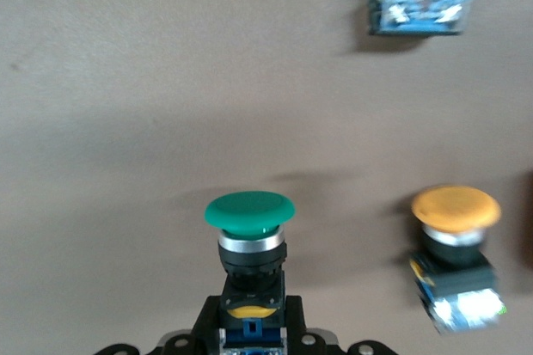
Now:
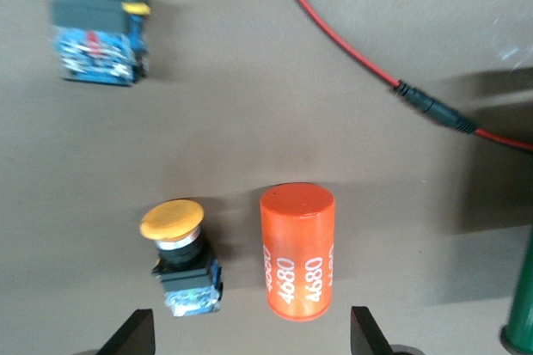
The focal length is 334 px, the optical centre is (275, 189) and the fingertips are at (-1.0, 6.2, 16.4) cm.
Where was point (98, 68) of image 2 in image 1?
[425, 14]
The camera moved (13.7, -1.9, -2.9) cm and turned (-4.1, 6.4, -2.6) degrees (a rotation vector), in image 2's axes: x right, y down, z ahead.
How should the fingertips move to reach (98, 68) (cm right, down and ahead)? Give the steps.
In image 1: (425, 14)
Lens distortion: small
Corrected for the turn = (425, 14) rotated by (4.1, -6.4, 2.6) degrees = (395, -3)
Parallax in x = 395 - 98 = 297 px
Pixels from centre = 395 - 275 = 120 px
Depth = (focal length · move right - pixels from centre · move ahead) / parallax = (334 · 13.7 - 120 · (-2.9)) / 297 = (4575.8 - (-348)) / 297 = 4923.8 / 297 = 16.6 cm
Right of the camera = (x - centre x) · depth / focal length = (98 - 275) · 16.6 / 334 = -8.8 cm
Down from the camera = (y - centre y) · depth / focal length = (68 - 189) · 16.6 / 334 = -6.0 cm
From the fingertips = (right, down, depth) - fingertips = (-8.8, -6.0, 16.6) - (-1.0, 6.2, 16.4) = (-7.8, -12.2, 0.2) cm
If I closed now, would that point be between the fingertips? no
